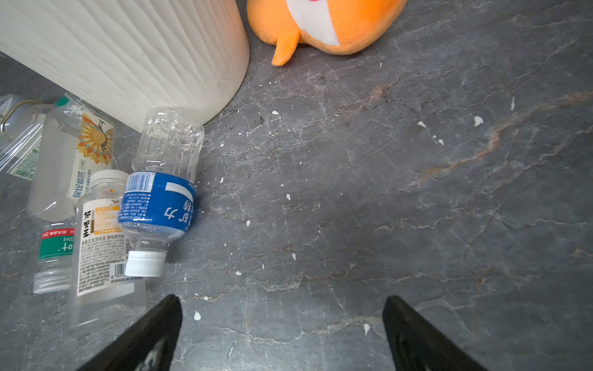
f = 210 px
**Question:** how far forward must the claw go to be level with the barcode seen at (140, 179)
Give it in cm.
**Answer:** Estimated 11.5 centimeters.

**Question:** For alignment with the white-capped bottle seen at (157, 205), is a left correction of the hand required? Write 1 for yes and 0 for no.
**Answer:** 1

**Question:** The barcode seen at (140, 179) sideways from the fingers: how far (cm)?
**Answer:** 13.0 centimeters to the left.

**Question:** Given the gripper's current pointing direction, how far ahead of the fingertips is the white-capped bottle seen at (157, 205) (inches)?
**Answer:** About 4.0 inches, forward only.

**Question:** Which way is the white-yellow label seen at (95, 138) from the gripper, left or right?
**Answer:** Looks like left.

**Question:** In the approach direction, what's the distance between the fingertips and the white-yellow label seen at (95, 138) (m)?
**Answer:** Roughly 0.210 meters.

